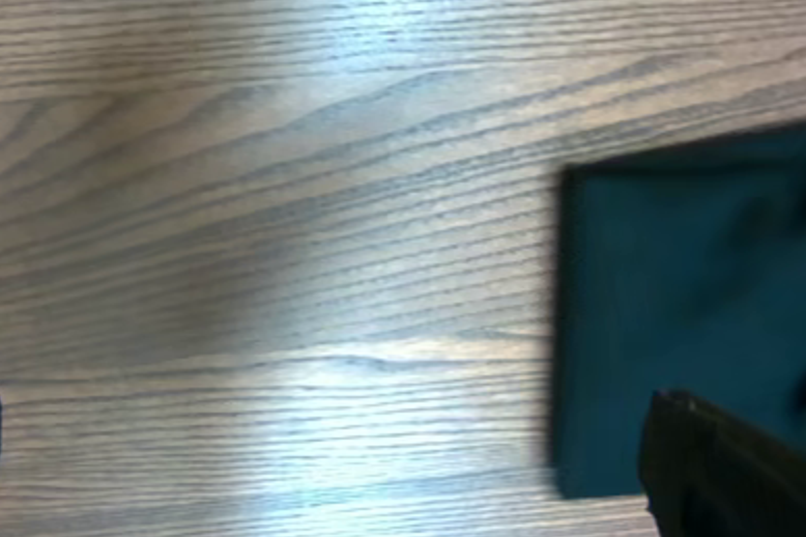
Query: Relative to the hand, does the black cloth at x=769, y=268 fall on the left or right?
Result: right
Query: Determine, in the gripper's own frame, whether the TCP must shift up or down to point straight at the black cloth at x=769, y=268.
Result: down
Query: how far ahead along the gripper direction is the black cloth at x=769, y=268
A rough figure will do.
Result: 19 cm
